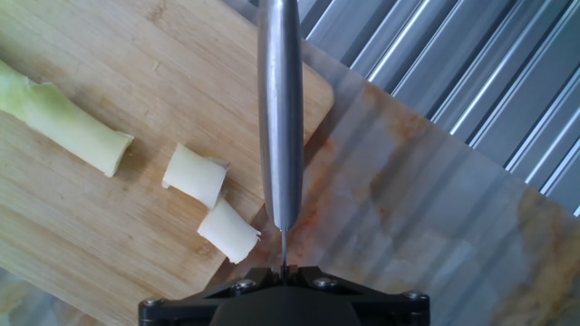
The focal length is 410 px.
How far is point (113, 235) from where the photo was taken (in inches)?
11.41

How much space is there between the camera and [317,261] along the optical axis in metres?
0.331

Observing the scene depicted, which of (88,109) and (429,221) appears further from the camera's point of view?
(429,221)

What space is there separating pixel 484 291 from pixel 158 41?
327mm

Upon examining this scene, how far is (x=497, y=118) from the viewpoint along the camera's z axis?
33.4cm

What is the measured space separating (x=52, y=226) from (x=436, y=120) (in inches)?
11.62

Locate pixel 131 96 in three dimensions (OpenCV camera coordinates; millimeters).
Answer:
(-109, -43, 278)

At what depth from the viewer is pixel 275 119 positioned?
14.1 centimetres

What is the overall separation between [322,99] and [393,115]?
6.5 cm

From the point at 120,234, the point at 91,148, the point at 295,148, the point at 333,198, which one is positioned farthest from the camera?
the point at 333,198

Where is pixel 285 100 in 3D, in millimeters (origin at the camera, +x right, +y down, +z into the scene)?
(-3, -20, 139)

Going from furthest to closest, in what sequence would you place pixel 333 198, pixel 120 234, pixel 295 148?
1. pixel 333 198
2. pixel 120 234
3. pixel 295 148

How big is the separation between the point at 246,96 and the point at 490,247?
23.9 cm

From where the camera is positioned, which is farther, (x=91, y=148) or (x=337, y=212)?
(x=337, y=212)

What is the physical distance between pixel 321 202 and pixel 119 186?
0.149 m

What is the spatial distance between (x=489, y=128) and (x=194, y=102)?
23.5 cm

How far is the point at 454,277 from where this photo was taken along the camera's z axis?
34.7cm

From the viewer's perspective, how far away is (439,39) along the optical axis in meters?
0.320

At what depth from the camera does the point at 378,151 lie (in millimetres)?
324

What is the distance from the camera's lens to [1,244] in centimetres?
28.3

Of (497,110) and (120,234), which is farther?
(497,110)

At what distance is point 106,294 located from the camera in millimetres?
296

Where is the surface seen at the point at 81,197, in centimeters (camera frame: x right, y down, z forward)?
(-14.6, 2.7, 28.3)
